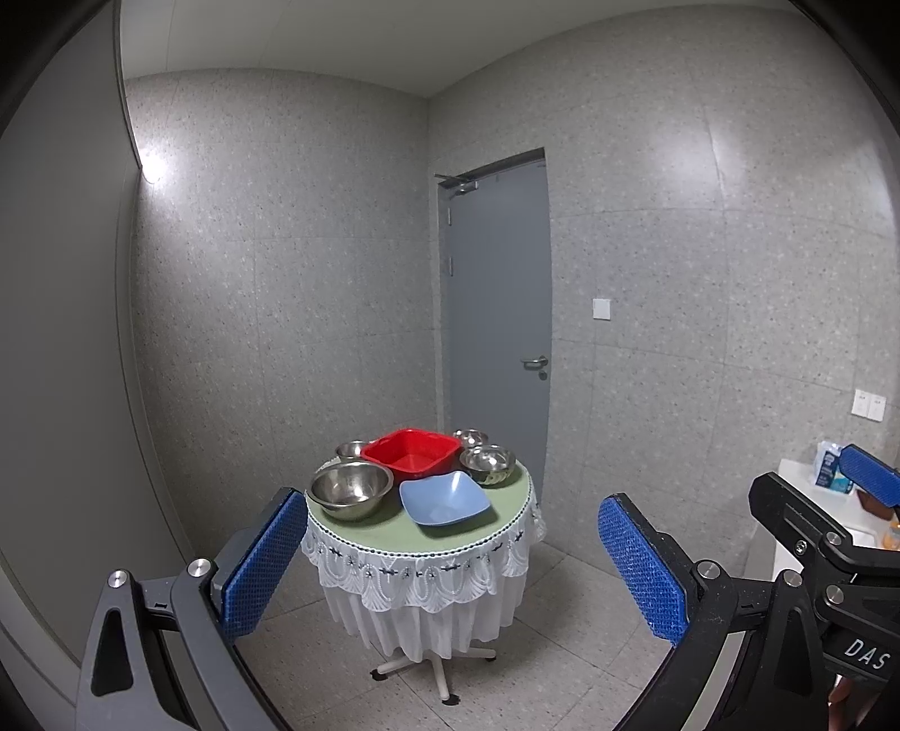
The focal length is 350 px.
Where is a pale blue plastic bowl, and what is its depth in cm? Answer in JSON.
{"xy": [451, 498], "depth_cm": 79.9}
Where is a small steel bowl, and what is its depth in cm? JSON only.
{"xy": [489, 465], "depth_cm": 89.3}
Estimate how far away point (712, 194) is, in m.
0.93
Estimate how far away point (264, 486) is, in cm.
167.7
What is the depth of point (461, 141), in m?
1.76
